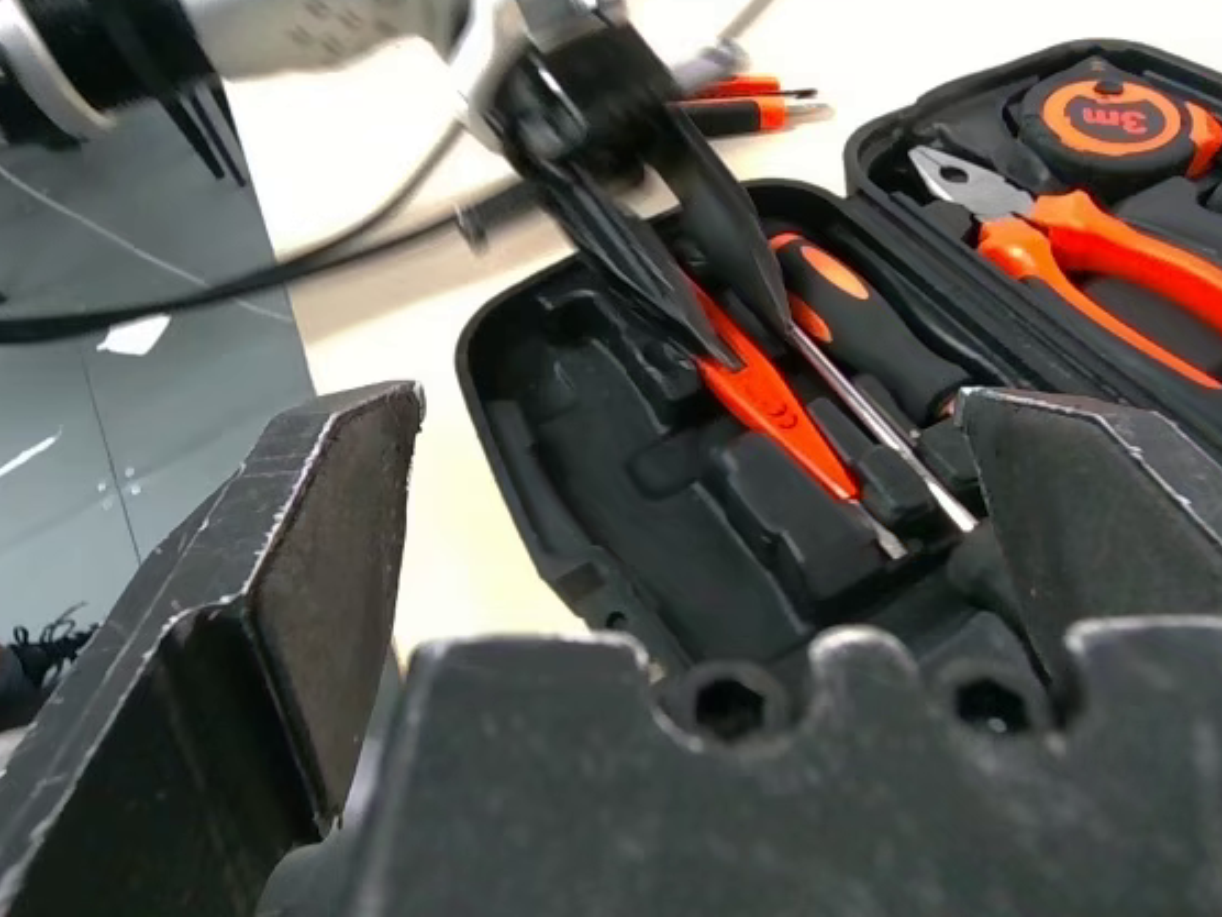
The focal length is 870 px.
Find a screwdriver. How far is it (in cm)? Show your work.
Position in the image: (836, 306)
Endpoints: (832, 355), (881, 299)
Apparent size = √((881 - 832)² + (355 - 299)²) = 74 px
Real size ≈ 2.2 cm
Distance = focal length × real size / apparent size = 870 × 2.2 / 74 = 25.9 cm
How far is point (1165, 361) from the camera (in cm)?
22.8
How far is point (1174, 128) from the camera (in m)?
0.293
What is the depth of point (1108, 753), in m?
0.048
